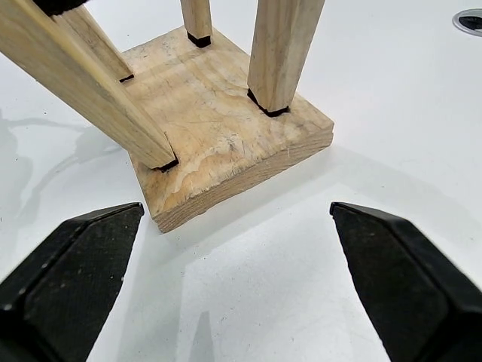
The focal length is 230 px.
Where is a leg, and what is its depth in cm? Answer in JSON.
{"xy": [287, 23], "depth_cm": 11.6}
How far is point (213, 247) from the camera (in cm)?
15.2
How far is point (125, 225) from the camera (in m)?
0.09
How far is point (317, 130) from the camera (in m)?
0.16
